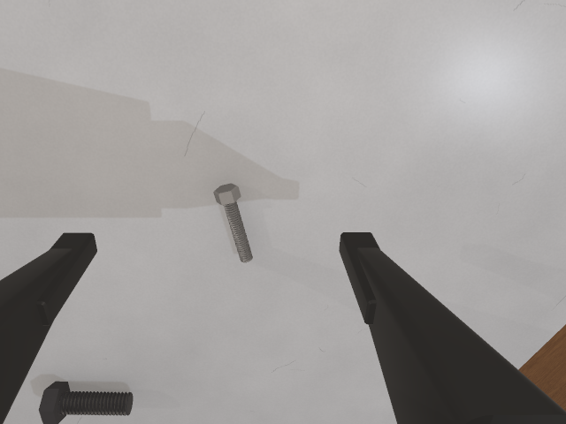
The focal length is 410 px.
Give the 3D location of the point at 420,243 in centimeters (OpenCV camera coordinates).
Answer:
(5.2, 1.2, 16.0)

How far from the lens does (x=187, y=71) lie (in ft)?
0.41

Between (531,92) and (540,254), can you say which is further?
(540,254)

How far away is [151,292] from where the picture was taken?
16.2 centimetres

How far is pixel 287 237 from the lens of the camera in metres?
0.15

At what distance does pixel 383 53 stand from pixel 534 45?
4.6cm

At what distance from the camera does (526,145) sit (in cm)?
14.5

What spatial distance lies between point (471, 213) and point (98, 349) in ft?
0.54

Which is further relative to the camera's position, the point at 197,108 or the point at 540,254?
the point at 540,254

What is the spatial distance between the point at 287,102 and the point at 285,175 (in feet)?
0.08

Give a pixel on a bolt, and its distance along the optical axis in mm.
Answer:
[234, 218], 143 mm

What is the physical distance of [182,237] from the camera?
0.15 m

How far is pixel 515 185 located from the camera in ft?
0.50

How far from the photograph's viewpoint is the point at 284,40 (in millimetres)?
123

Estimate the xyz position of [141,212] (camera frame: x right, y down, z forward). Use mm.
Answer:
(-52, 0, 146)

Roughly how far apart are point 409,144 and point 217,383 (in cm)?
13.5

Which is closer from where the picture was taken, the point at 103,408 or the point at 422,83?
the point at 422,83

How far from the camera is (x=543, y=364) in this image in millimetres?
1090
